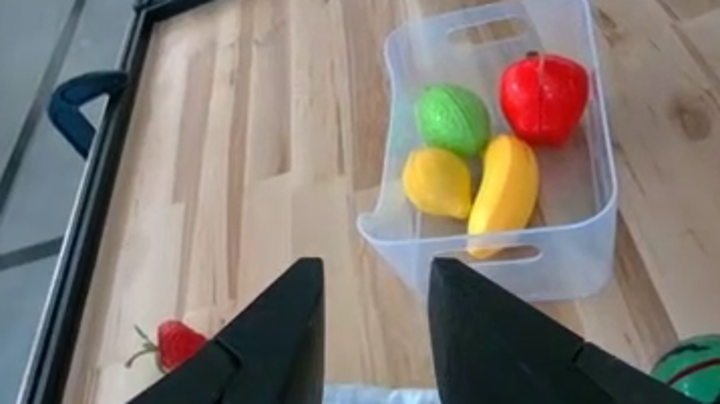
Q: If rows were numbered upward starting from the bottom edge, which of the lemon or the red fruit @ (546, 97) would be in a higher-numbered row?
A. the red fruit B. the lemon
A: A
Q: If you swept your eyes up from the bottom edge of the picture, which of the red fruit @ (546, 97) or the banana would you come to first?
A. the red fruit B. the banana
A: B
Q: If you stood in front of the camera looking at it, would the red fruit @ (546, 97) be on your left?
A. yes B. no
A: A
